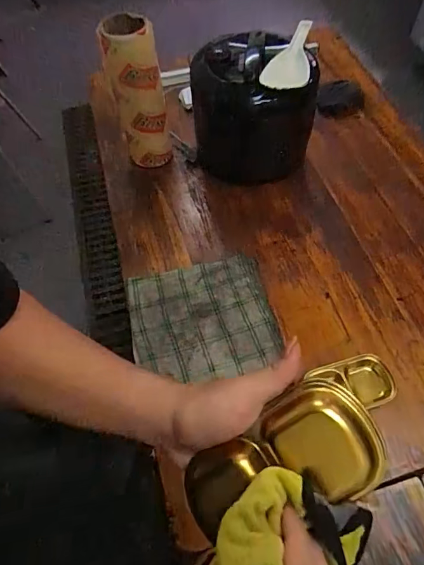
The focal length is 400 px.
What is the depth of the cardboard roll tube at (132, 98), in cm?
88.5
